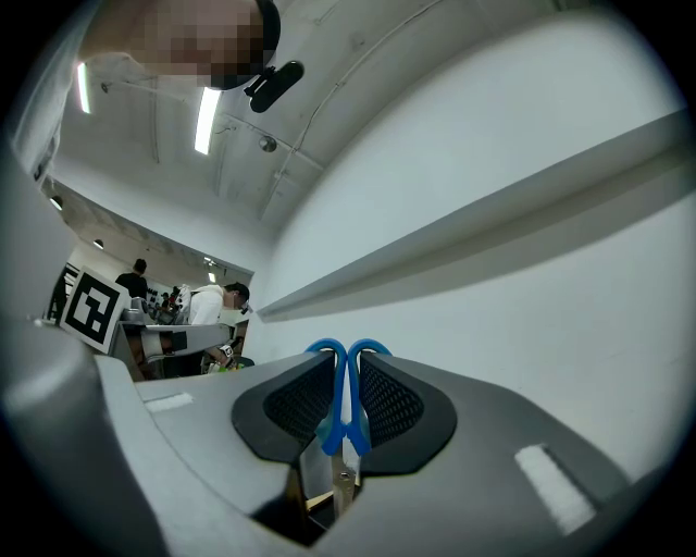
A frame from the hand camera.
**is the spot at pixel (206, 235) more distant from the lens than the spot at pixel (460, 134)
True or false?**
true

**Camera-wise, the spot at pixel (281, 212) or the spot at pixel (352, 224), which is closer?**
spot at pixel (352, 224)

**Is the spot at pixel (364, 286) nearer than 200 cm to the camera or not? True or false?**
true

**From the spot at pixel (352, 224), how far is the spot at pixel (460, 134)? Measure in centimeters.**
58.0

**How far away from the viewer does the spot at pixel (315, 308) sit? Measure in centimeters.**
108.2

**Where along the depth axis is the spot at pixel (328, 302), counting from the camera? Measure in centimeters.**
97.6

